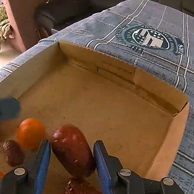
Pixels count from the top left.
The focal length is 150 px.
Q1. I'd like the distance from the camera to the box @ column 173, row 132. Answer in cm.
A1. Around 14.0 cm

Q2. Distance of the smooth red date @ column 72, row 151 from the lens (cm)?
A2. Around 10.4 cm

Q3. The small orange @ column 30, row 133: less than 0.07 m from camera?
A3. No

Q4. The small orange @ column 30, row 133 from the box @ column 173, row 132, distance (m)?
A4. Around 0.147 m

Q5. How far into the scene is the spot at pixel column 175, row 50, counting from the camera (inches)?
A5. Around 10.2 in

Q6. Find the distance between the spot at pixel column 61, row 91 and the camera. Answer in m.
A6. Around 0.190 m

